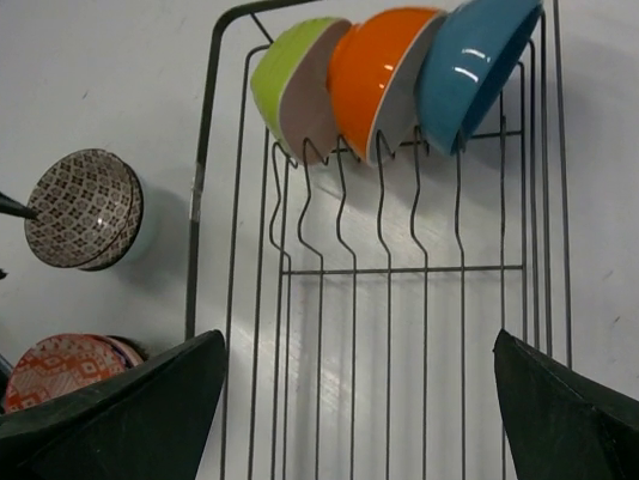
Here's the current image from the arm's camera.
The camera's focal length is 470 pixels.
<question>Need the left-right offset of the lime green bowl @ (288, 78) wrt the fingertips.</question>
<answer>Left 5.5 cm.</answer>
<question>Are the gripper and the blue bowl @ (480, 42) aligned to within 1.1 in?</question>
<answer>No.</answer>
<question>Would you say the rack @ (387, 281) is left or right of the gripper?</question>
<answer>Right.</answer>
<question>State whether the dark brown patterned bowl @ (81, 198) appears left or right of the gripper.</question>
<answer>Left.</answer>
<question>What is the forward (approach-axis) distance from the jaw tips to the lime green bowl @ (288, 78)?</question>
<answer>22.9 cm.</answer>
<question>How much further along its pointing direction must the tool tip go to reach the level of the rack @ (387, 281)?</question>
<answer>18.5 cm.</answer>
